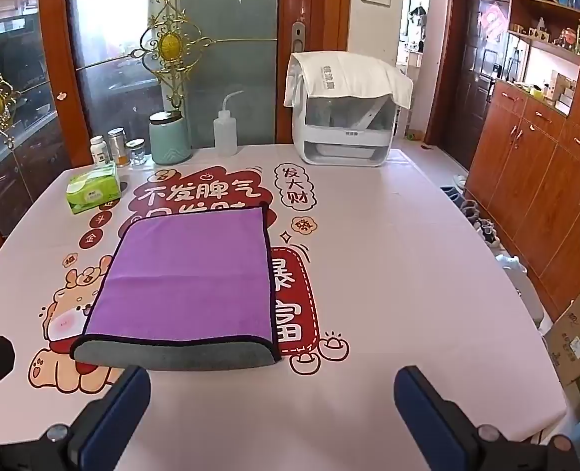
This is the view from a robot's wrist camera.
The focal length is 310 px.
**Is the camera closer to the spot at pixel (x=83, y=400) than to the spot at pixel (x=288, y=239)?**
Yes

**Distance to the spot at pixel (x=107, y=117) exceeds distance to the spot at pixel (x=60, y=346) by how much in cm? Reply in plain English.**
Along the optical axis, the spot at pixel (x=107, y=117) is offset behind the spot at pixel (x=60, y=346) by 44.1cm.

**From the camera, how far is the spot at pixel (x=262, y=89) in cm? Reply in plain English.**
The photo places the spot at pixel (x=262, y=89) at a depth of 84.3cm.

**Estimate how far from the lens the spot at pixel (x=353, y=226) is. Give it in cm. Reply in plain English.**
The spot at pixel (x=353, y=226) is at a depth of 60.7cm.

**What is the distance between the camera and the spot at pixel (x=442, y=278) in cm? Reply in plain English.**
The camera is separated from the spot at pixel (x=442, y=278) by 50.7cm.

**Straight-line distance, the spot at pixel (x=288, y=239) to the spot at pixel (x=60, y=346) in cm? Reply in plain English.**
The vector from the spot at pixel (x=288, y=239) to the spot at pixel (x=60, y=346) has a length of 43.6cm.

